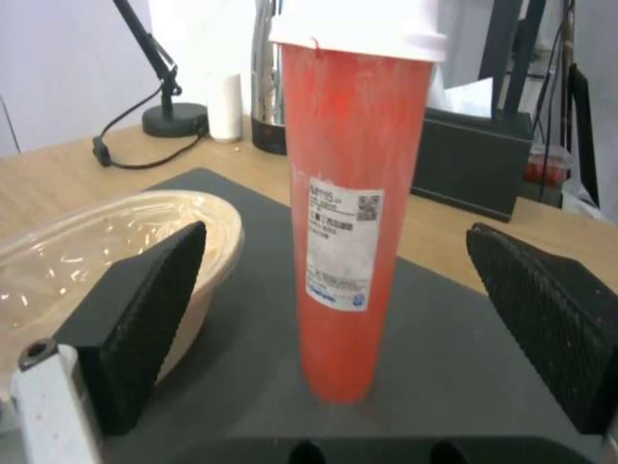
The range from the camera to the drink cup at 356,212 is sixteen centimetres.
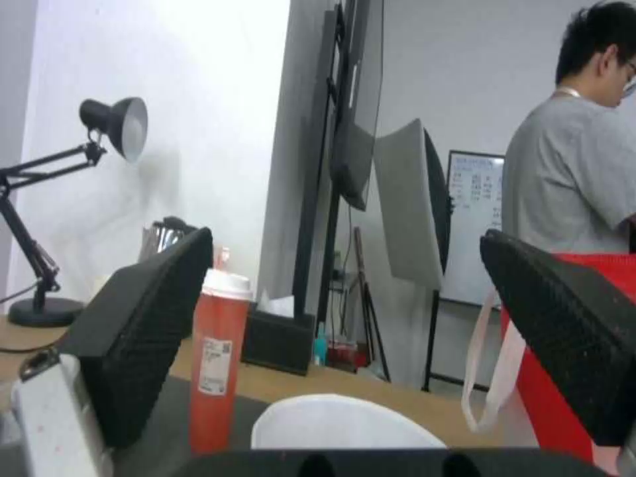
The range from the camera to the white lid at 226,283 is forty-four centimetres.
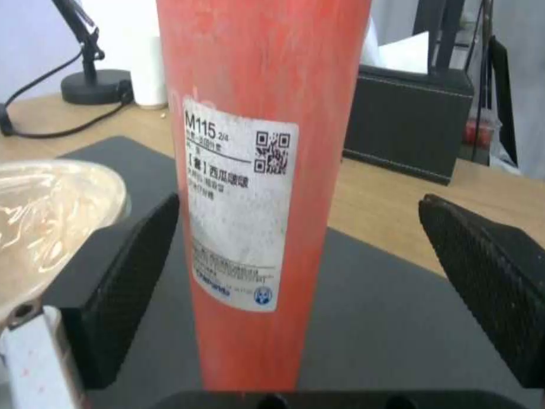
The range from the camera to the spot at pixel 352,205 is thirty-three centimetres.
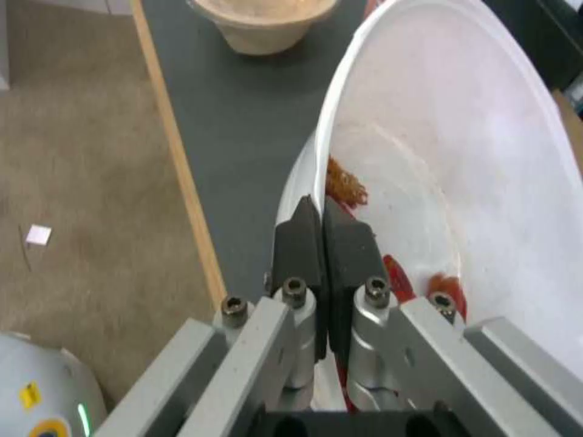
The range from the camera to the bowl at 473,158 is twenty-two centimetres.
